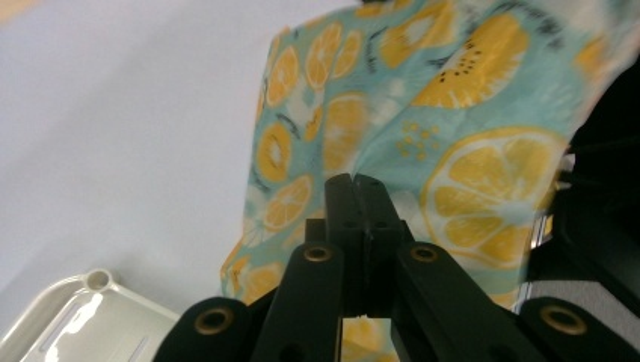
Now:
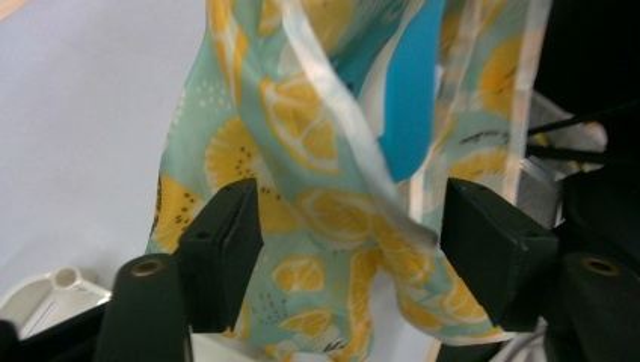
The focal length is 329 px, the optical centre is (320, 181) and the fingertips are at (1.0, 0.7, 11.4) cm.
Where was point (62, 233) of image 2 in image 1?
[85, 233]
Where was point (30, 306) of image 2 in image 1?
[53, 310]
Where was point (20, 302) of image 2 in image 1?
[43, 306]
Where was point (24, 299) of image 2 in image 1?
[48, 302]
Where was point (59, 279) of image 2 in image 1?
[90, 282]
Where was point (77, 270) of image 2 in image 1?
[108, 273]
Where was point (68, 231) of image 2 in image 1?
[91, 231]
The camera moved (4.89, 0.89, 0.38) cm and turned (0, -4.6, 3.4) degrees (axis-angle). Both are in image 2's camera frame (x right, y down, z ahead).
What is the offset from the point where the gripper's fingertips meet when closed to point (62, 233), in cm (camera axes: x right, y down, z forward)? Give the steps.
In image 1: (85, 233)
Lens distortion: small
Without the rotation = (85, 233) rotated by (0, 4.6, -3.4) degrees = (126, 243)
Parallax in x = 126 − 62 = 64 px
Pixels from centre = 126 − 320 = -194 px
Depth = (focal length × move right − pixels from centre × move ahead) / parallax = (329 × 4.89 − (-194) × 0.38) / 64 = (1608.81 − (-73.72)) / 64 = 1682.53 / 64 = 26.3 cm
Right of the camera ≈ -20.9 cm
Down from the camera ≈ 4.2 cm
From the fingertips = (right, down, depth) − fingertips = (-20.9, 4.2, 26.3) − (1.0, 0.7, 11.4) = (-21.9, 3.5, 14.9) cm
Between the fingers? no
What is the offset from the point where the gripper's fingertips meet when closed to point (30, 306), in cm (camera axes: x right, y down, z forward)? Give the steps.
In image 1: (53, 310)
Lens distortion: small
Without the rotation = (53, 310) rotated by (0, 4.6, -3.4) degrees = (102, 317)
Parallax in x = 102 − 30 = 72 px
Pixels from centre = 102 − 320 = -218 px
Depth = (focal length × move right − pixels from centre × move ahead) / parallax = (329 × 4.89 − (-218) × 0.38) / 72 = (1608.81 − (-82.84)) / 72 = 1691.65 / 72 = 23.5 cm
Right of the camera ≈ -20.9 cm
Down from the camera ≈ 9.1 cm
From the fingertips = (right, down, depth) − fingertips = (-20.9, 9.1, 23.5) − (1.0, 0.7, 11.4) = (-21.9, 8.4, 12.1) cm
Between the fingers? no
